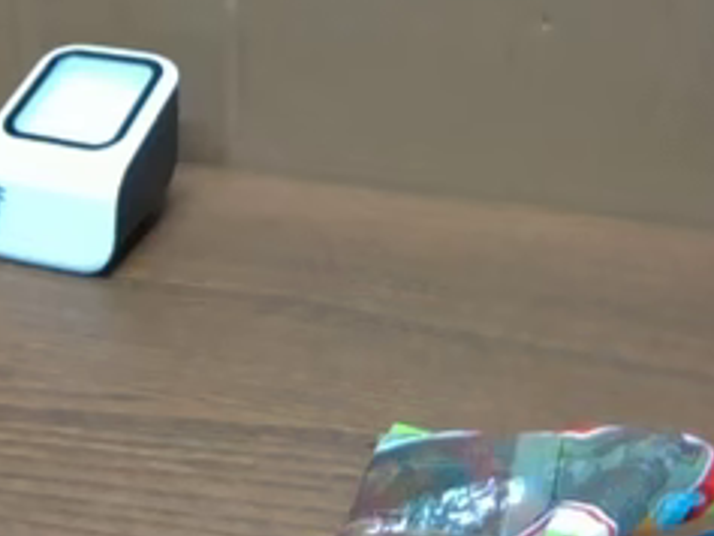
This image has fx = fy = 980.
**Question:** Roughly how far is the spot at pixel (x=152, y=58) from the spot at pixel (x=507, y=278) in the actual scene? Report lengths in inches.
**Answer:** 9.2 in or so.

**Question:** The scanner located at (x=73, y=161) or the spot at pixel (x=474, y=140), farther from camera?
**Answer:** The spot at pixel (x=474, y=140) is more distant.

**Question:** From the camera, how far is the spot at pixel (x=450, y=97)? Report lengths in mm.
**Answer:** Estimated at 603 mm.

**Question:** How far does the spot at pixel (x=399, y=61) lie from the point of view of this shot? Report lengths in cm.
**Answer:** Roughly 59.8 cm.

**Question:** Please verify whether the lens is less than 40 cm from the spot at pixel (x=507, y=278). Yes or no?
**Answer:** no

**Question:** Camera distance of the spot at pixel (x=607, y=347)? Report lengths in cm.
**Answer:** 48.9 cm.

